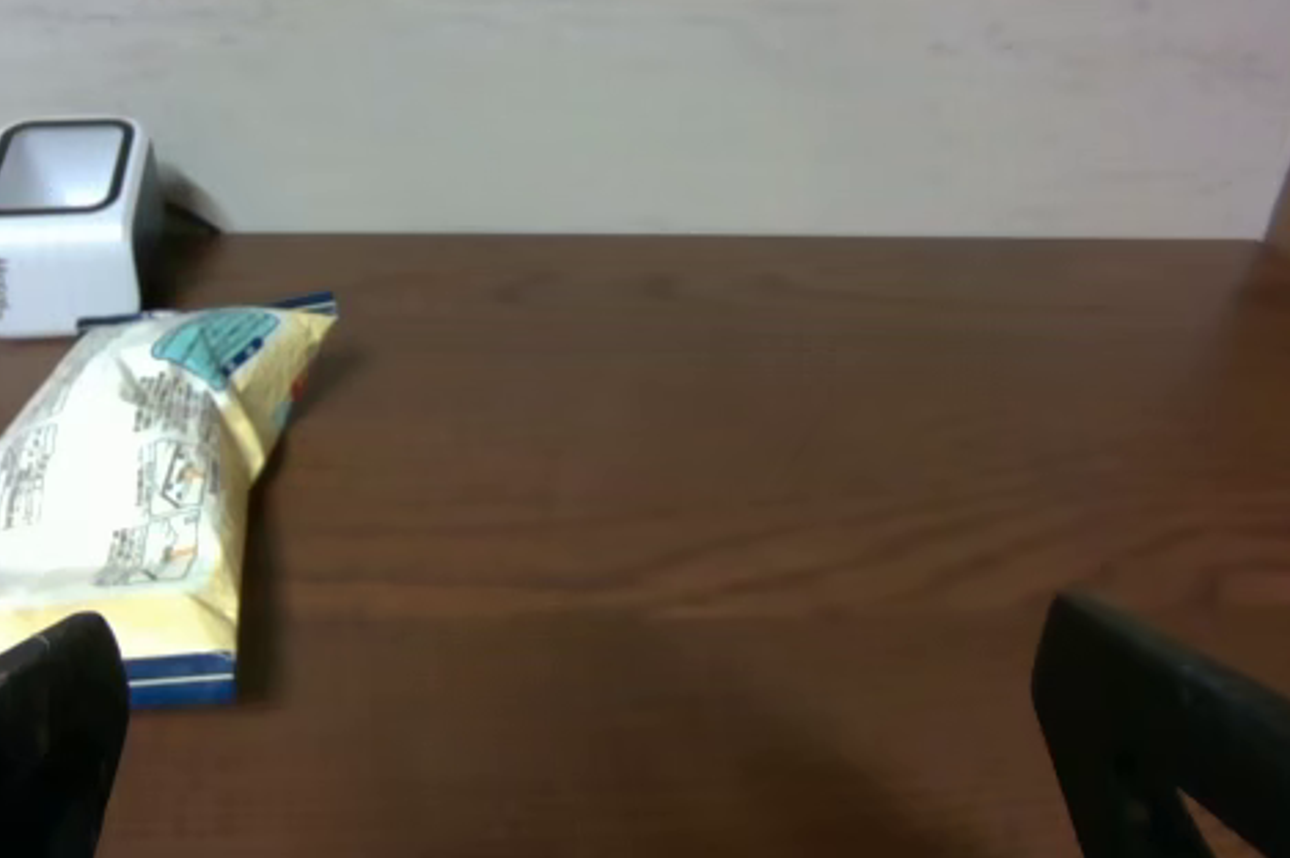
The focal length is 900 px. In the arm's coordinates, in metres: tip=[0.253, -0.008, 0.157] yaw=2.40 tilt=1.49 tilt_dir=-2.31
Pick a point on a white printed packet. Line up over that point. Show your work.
White printed packet: pixel (92, 518)
Where the gripper would land: below the picture
Error right in the picture ≈ -0.161 m
Error up in the picture ≈ 0.171 m
Picture right, in the arm's axes = (cos(yaw), sin(yaw)) = (cos(2.40), sin(2.40)) = (-0.737, 0.675)
Picture up, in the arm's axes = (-sin(yaw), cos(yaw)) = (-0.675, -0.737)
Move = error right · picture right + error up · picture up = -0.161 · (-0.737, 0.675) + 0.171 · (-0.675, -0.737) = (0.003, -0.235) m
Goal = tip + move = (0.253, -0.008) + (0.003, -0.235) = (0.256, -0.243) m
Length of the move = √(0.003² + (-0.235)²) = 0.235 m
Lined up before moving (within 0.02 m)? 0.235 ≥ 0.02, so no
